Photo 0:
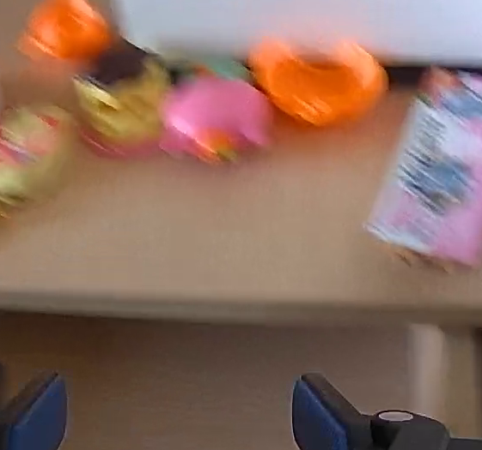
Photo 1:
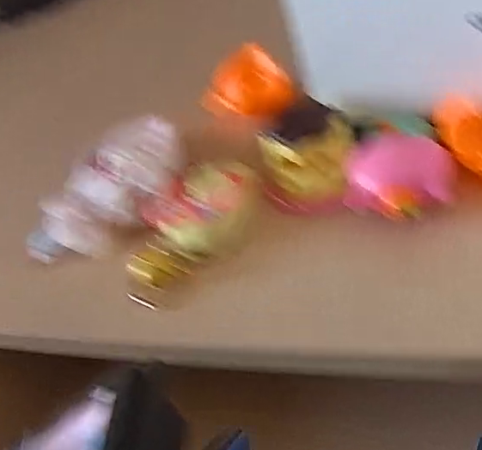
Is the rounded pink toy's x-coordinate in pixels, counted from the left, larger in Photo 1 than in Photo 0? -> Yes.
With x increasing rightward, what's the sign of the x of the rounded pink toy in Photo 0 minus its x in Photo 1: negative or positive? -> Negative.
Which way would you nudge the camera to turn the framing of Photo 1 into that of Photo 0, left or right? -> Right.
